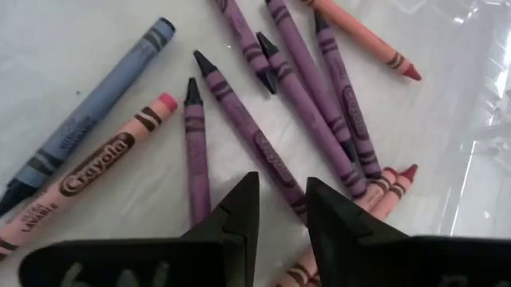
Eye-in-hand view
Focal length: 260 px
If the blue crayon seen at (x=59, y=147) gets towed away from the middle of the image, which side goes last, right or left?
right
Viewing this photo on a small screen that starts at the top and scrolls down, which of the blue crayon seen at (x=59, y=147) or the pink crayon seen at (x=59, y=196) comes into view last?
the pink crayon
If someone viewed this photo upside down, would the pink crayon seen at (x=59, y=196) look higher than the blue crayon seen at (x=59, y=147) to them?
yes
